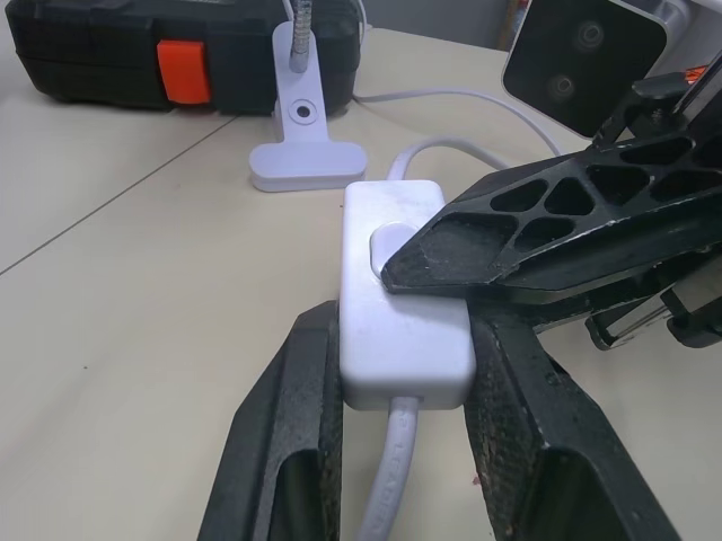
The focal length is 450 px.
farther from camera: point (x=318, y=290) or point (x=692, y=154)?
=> Point (x=318, y=290).
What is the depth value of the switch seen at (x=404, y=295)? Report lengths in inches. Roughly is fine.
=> 3 in.
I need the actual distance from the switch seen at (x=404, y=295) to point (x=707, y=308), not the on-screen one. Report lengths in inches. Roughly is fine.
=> 3 in.
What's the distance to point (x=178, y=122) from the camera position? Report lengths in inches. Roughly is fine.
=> 13 in.
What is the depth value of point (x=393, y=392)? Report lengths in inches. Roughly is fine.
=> 3 in.
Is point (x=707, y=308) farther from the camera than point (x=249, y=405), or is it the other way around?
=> Point (x=707, y=308).
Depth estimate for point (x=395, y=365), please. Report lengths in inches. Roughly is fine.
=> 3 in.
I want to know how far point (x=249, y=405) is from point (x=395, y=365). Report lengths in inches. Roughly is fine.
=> 1 in.
